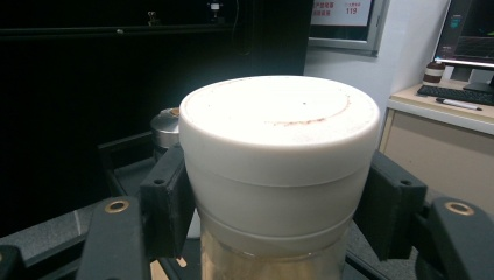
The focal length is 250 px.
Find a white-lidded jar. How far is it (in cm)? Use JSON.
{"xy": [279, 131], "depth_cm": 6.1}
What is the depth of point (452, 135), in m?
1.11
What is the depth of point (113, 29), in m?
1.03
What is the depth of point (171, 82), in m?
1.27
